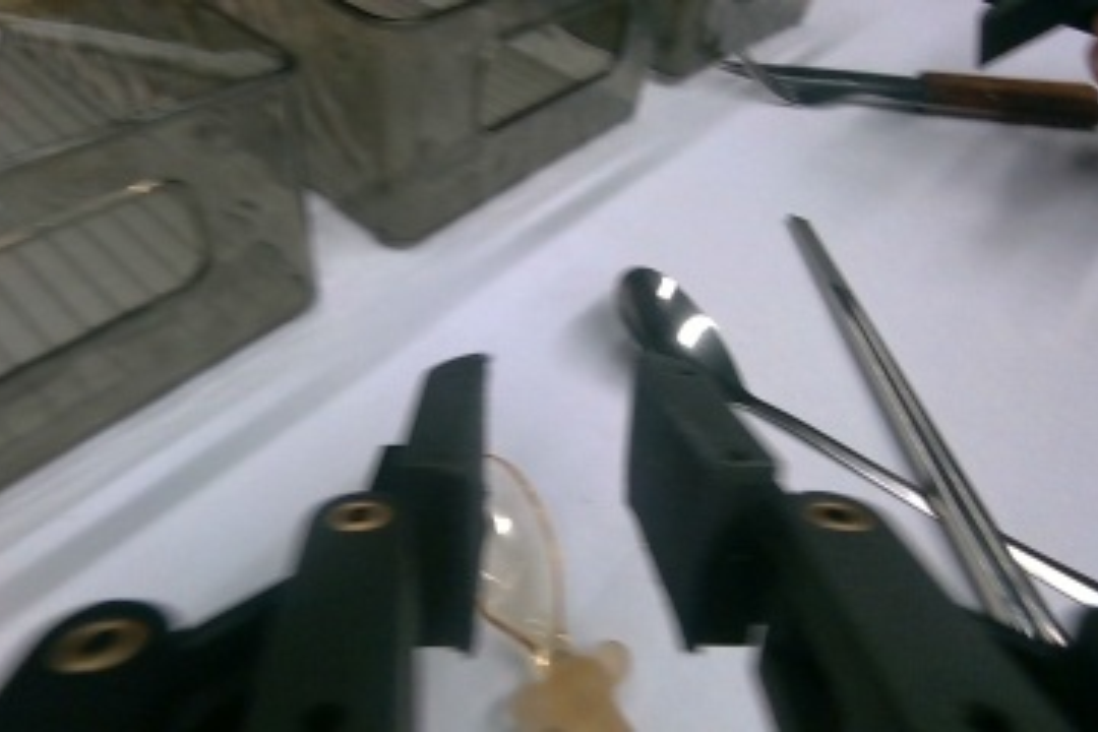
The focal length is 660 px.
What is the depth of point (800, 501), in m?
0.071
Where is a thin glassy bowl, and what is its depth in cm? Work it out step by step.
Position in the image: (520, 553)
Edge pixels: (510, 466), (528, 663)
Apparent size = sqrt((528 - 510)^2 + (663 - 466)^2) = 198 px
Physical size: about 5.0 cm
Depth = focal length * physical size / apparent size = 660 * 5.0 / 198 = 16.7 cm
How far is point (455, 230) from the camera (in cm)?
24.0
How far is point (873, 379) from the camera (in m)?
0.212
